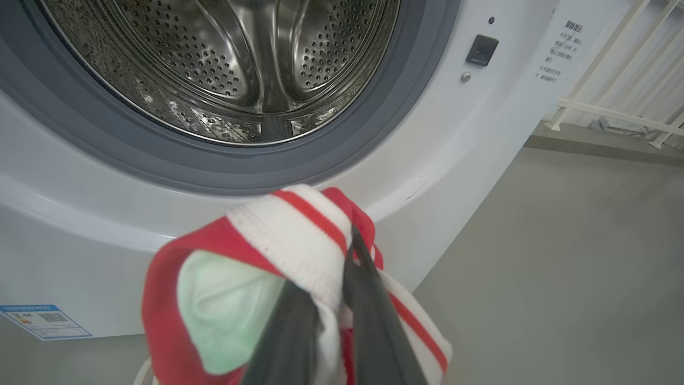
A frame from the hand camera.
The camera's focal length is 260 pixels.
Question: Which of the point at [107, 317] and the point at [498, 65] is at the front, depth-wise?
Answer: Measured from the camera, the closer of the point at [107, 317] and the point at [498, 65] is the point at [498, 65].

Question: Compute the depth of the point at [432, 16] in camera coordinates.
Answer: The estimated depth of the point at [432, 16] from the camera is 191 mm.

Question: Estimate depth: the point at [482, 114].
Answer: The distance from the camera to the point at [482, 114] comes out to 255 mm.

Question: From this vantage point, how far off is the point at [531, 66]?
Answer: In camera coordinates, the point at [531, 66] has a depth of 218 mm.

